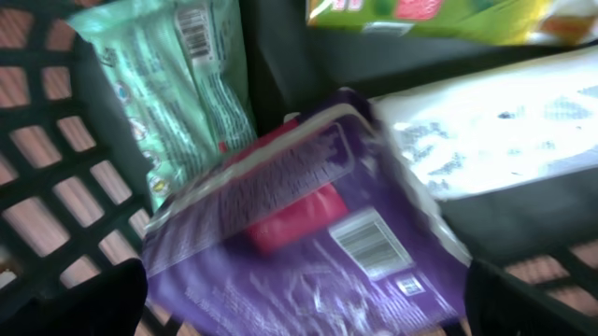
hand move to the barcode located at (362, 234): Right by 0.022 m / up by 0.005 m / forward by 0.014 m
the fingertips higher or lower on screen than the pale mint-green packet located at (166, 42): Lower
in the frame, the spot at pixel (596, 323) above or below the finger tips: Below
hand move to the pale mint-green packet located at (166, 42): Left by 0.066 m / up by 0.063 m / forward by 0.092 m
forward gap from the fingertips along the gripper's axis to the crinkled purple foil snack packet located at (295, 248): 0.016 m
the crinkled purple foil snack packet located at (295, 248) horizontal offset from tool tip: Left by 0.001 m
